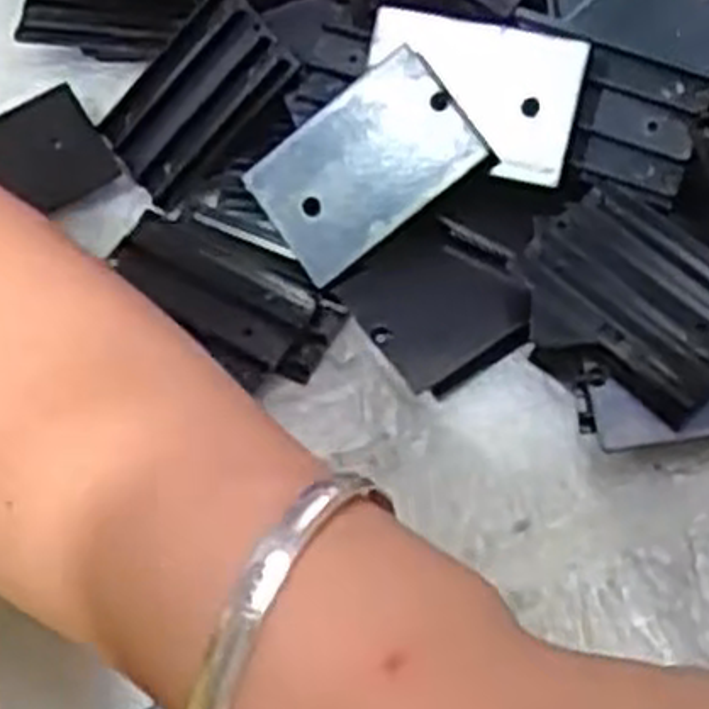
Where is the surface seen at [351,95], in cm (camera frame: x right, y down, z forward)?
(-0.1, -6.5, 30.9)

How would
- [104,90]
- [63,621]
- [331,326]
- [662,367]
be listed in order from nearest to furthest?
[63,621] → [662,367] → [331,326] → [104,90]

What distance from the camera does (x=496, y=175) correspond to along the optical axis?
303 mm

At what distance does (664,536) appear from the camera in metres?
0.286

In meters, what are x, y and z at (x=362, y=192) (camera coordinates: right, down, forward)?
(0.002, -0.041, 0.311)

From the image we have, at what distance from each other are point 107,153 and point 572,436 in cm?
15.0

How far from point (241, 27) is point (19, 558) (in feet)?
0.565

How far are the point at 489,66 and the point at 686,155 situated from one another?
0.053 m

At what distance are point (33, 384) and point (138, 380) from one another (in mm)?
17

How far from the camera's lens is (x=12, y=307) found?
0.220 metres

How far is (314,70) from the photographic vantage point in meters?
0.325

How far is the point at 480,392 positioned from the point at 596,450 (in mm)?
32

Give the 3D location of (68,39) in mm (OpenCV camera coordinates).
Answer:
(-82, -90, 358)

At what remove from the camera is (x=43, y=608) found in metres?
0.214

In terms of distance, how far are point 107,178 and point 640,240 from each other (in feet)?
0.488

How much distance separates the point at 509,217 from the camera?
0.991ft

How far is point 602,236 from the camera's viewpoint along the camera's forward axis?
295 millimetres

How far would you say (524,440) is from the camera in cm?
30.1

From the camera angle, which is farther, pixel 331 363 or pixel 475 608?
pixel 331 363

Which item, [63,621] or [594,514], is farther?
[594,514]

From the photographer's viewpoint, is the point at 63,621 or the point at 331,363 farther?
the point at 331,363

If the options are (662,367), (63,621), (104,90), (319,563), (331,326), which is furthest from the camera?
(104,90)

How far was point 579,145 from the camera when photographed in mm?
303
